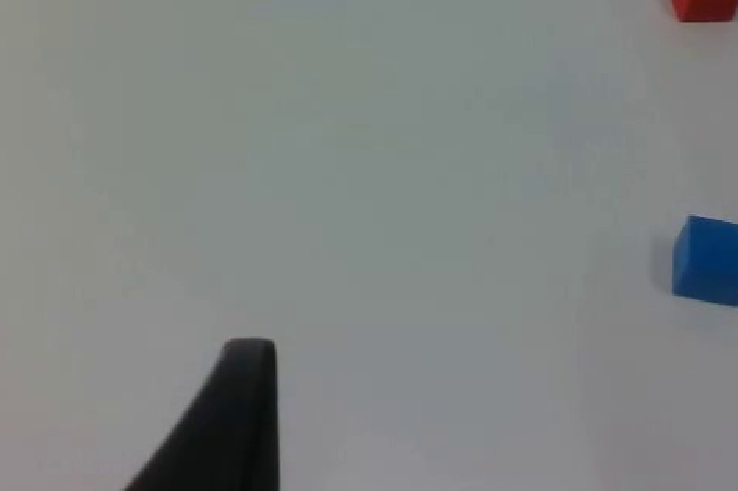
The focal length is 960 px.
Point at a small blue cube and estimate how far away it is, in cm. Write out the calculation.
Position in the image: (715, 249)
Endpoints: (706, 301), (722, 221)
Apparent span = √((722 − 706)² + (301 − 221)²) = 82 px
Physical span ≈ 3.7 cm
Depth = focal length × physical span ÷ apparent span = 960 × 3.7 ÷ 82 = 43.3 cm
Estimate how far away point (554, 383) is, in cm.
42.1
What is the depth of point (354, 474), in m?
0.40
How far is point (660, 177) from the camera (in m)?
0.49
